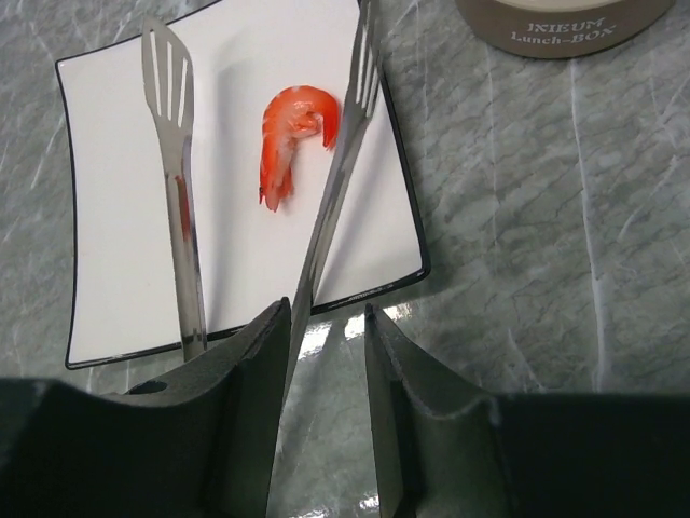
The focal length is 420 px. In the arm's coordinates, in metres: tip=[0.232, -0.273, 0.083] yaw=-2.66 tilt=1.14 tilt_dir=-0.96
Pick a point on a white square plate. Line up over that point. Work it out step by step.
White square plate: pixel (257, 48)
Where the gripper would land: (368, 329)
Error right in the image ≈ -0.066 m
Error up in the image ≈ 0.170 m
Image right, in the arm's axes = (cos(yaw), sin(yaw)) = (cos(-2.66), sin(-2.66)) = (-0.886, -0.463)
Image up, in the arm's axes = (-sin(yaw), cos(yaw)) = (0.463, -0.886)
Move = error right × image right + error up × image up = -0.066 × (-0.886, -0.463) + 0.170 × (0.463, -0.886) = (0.137, -0.120) m
Target = tip + move = (0.232, -0.273) + (0.137, -0.120) = (0.369, -0.393) m
Length of the move = √(0.137² + (-0.120)²) = 0.182 m
Lined up to begin with (within 0.02 m)? 0.182 ≥ 0.02, so no
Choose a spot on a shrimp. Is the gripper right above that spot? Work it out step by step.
Shrimp: pixel (303, 110)
Where the gripper would land: (368, 329)
Error right in the image ≈ -0.033 m
Error up in the image ≈ 0.119 m
Image right, in the arm's axes = (cos(yaw), sin(yaw)) = (cos(-2.66), sin(-2.66)) = (-0.886, -0.463)
Image up, in the arm's axes = (-sin(yaw), cos(yaw)) = (0.463, -0.886)
Move = error right × image right + error up × image up = -0.033 × (-0.886, -0.463) + 0.119 × (0.463, -0.886) = (0.084, -0.090) m
Target = tip + move = (0.232, -0.273) + (0.084, -0.090) = (0.316, -0.363) m
Length of the move = √(0.084² + (-0.090)²) = 0.123 m
Lined up (within 0.02 m)? 0.123 ≥ 0.02, so no
